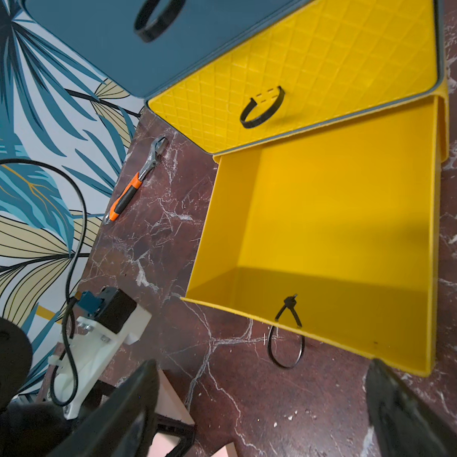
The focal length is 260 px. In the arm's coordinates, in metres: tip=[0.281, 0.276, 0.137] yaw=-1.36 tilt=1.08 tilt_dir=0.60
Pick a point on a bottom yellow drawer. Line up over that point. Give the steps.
Bottom yellow drawer: pixel (323, 219)
Where the gripper would land: (361, 373)
Error right in the picture: about -0.012 m
Error up in the picture: about 0.117 m
Picture right, in the arm's axes = (cos(yaw), sin(yaw)) = (cos(-1.36), sin(-1.36)) = (0.209, -0.978)
Picture up, in the arm's axes = (-sin(yaw), cos(yaw)) = (0.978, 0.209)
Move = error right * picture right + error up * picture up = -0.012 * (0.209, -0.978) + 0.117 * (0.978, 0.209) = (0.112, 0.036) m
New position = tip + move = (0.281, 0.276) + (0.112, 0.036) = (0.393, 0.312) m
Distance to move = sqrt(0.112^2 + 0.036^2) = 0.118 m
Already lined up (within 0.02 m)? 0.118 >= 0.02, so no
